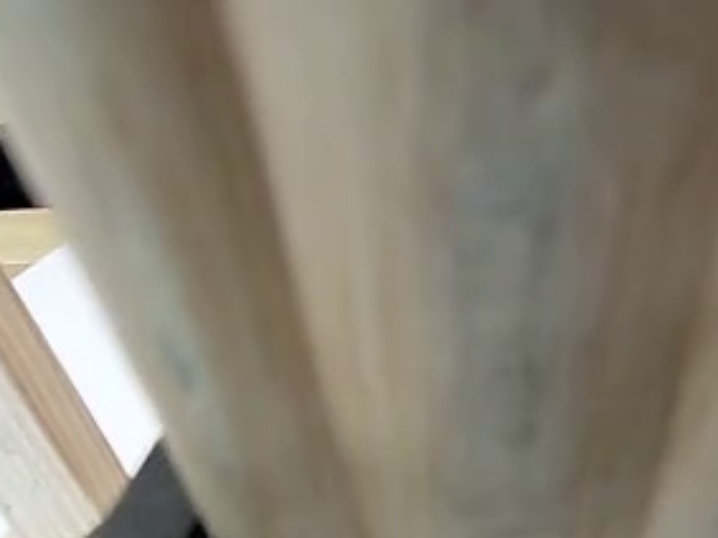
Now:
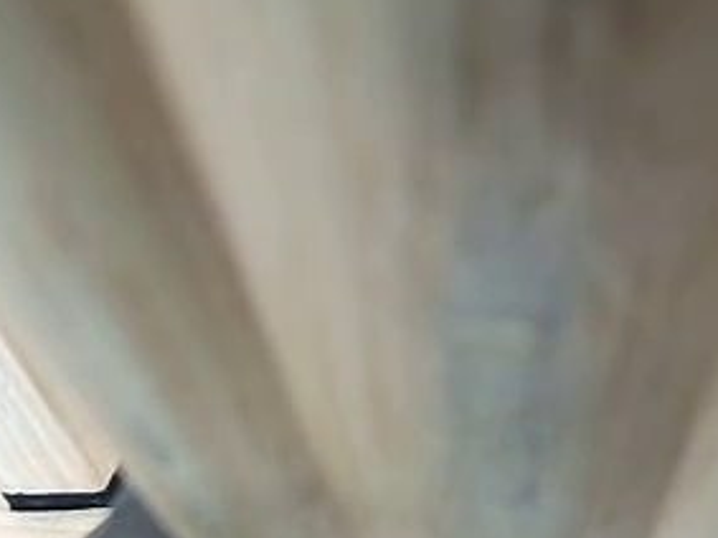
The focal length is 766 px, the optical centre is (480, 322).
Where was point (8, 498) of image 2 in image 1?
out of view
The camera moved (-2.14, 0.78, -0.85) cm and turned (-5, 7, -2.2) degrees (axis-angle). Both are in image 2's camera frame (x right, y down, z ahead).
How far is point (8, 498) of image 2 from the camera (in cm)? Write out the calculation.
Same point in image 1: out of view, so can't triangulate
Depth by eye ≈ 24.1 cm
